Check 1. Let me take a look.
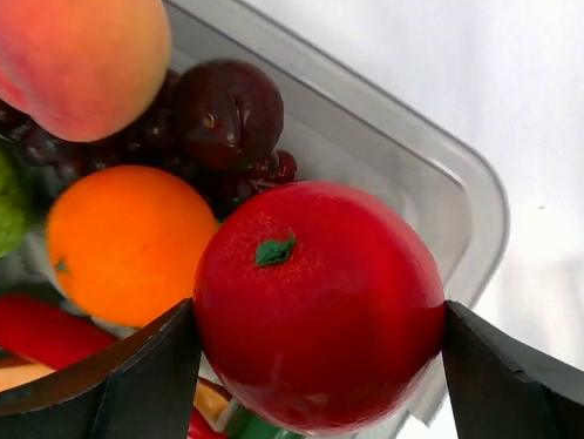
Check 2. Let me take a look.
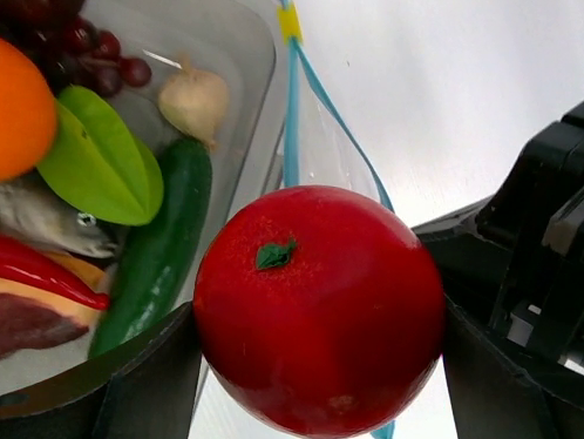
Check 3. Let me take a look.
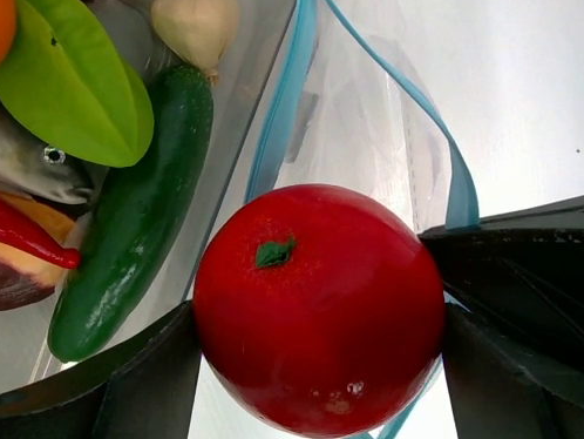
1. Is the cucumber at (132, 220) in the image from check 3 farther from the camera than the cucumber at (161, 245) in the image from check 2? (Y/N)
N
